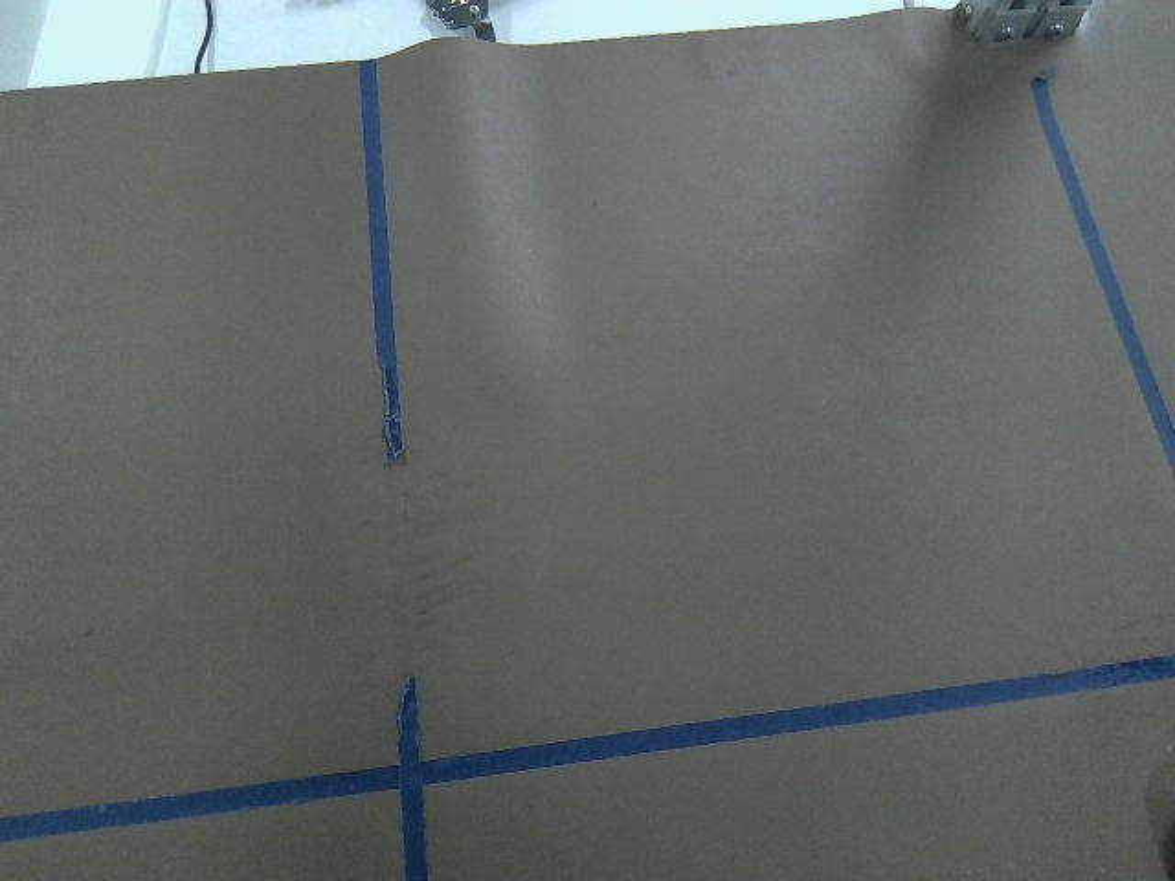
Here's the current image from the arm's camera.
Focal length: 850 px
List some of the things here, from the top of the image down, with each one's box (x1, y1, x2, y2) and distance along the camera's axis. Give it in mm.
blue tape strip: [360, 61, 404, 459]; 486 mm
blue tape strip: [0, 655, 1175, 859]; 402 mm
blue tape strip: [398, 679, 428, 881]; 381 mm

